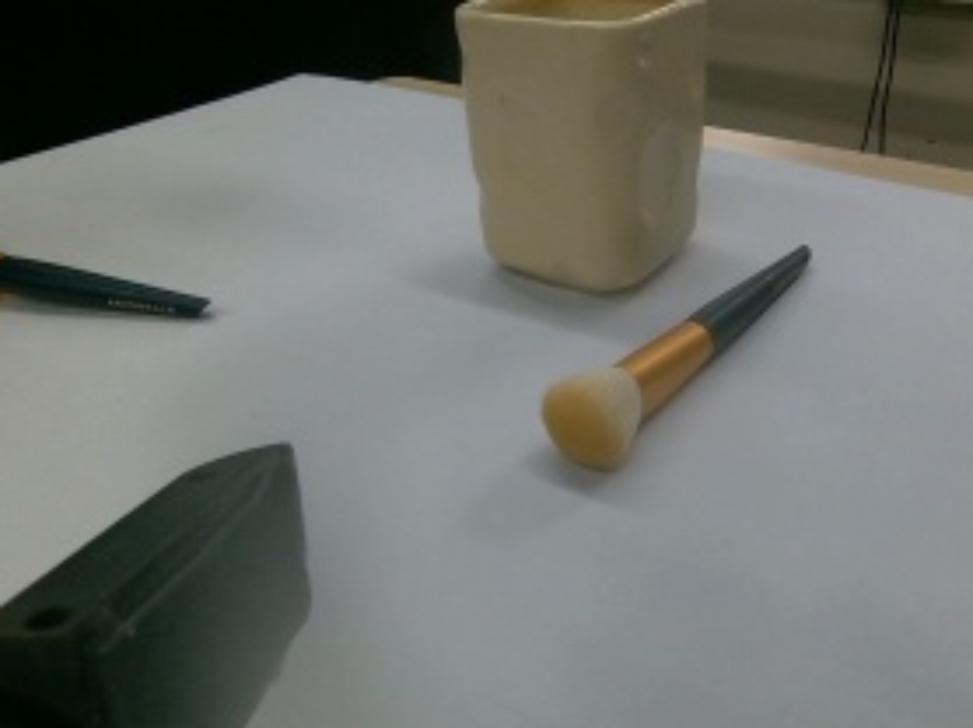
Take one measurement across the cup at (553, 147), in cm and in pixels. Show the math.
Physical span ≈ 9.6 cm
Edges: (470, 147), (701, 147)
Span in the image = 701 − 470 = 231 px
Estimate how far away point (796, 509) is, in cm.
22.3
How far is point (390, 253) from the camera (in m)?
0.366
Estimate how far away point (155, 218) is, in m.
0.408
